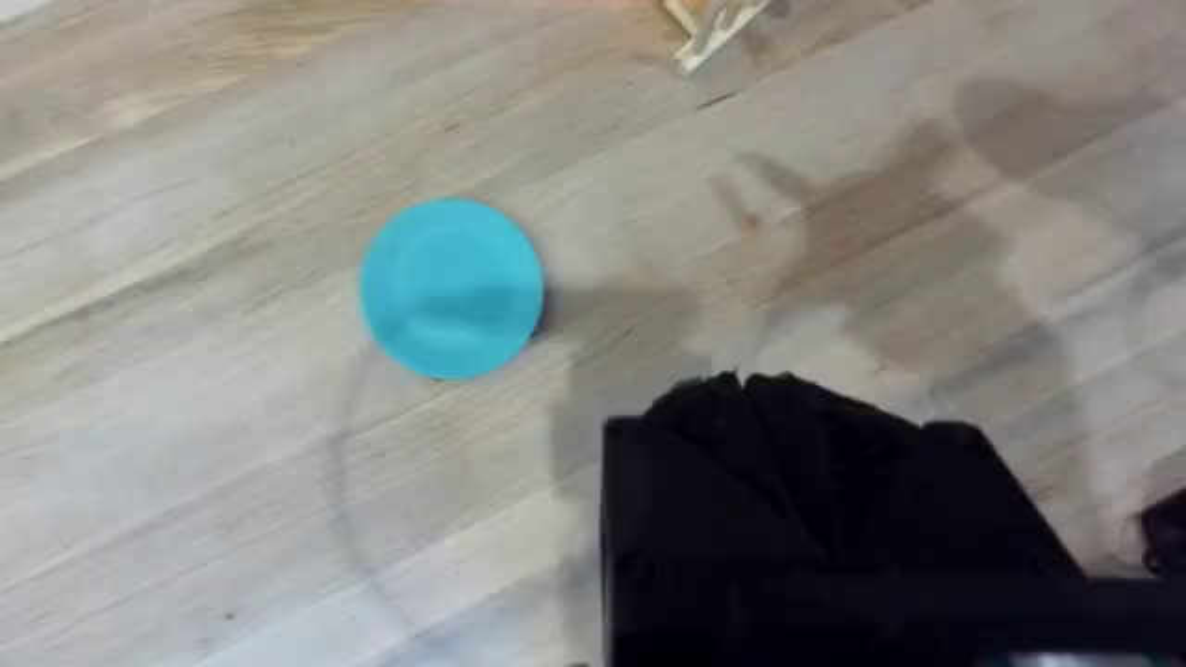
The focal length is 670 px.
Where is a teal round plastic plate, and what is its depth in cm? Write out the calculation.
Position in the image: (451, 286)
Endpoints: (360, 288), (542, 288)
Span in pixels = 542 - 360 = 182 px
Real span ≈ 11.4 cm
Distance = focal length · real span / span in pixels = 670 · 11.4 / 182 = 42.0 cm
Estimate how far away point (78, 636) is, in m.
0.411
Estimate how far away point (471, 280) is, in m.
0.430
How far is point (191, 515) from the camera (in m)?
0.418
